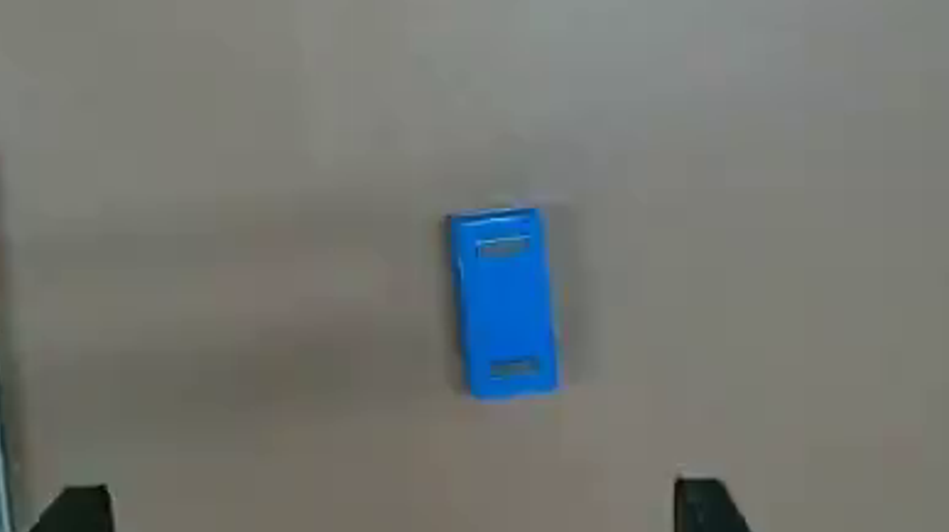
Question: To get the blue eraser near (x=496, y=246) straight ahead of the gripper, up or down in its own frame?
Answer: The gripper should go down.

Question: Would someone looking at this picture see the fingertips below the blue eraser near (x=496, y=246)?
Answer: Yes.

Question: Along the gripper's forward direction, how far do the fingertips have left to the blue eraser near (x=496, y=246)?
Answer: 39.1 cm ahead.

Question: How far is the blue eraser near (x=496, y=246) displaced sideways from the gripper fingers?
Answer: That's 3.1 cm to the right.

